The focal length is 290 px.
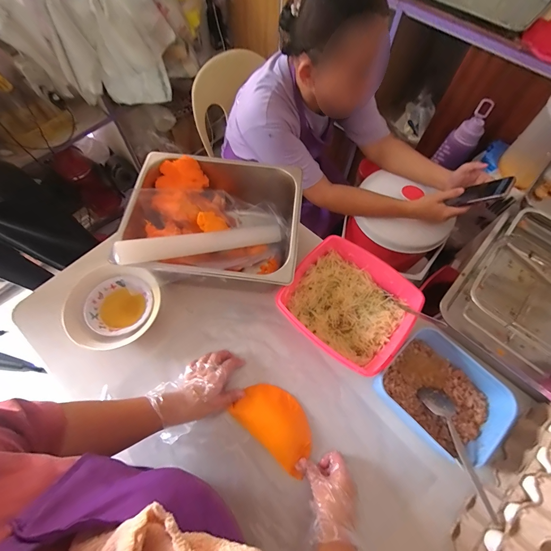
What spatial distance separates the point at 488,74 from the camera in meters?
0.831

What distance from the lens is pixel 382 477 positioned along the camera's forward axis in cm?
50.1

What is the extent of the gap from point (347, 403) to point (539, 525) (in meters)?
0.276

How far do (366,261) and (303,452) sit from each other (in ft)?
1.180

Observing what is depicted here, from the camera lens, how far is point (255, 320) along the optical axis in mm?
612

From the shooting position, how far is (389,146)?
0.823 metres

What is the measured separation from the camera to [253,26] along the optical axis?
51.76 inches

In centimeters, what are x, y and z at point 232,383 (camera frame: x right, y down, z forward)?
(-8.3, 20.9, 57.1)

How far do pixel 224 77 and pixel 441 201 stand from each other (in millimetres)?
743

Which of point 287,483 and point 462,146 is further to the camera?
point 462,146

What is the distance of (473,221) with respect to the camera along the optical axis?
0.932m

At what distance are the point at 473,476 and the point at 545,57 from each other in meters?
0.922

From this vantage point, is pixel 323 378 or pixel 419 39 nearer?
pixel 323 378

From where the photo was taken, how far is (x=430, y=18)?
84.3 centimetres

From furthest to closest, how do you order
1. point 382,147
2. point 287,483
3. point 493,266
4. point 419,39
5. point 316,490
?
point 419,39
point 382,147
point 493,266
point 287,483
point 316,490

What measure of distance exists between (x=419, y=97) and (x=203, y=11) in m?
0.951

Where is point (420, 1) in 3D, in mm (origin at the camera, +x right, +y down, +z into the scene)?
(411, -779, 838)

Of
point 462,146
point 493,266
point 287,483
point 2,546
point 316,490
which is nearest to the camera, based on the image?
point 2,546

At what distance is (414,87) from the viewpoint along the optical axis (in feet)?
4.007

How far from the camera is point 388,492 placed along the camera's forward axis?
1.624ft

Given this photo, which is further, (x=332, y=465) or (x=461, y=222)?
(x=461, y=222)

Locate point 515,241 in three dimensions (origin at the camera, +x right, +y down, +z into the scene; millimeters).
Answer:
(536, -75, 658)

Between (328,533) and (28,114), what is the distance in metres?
1.420
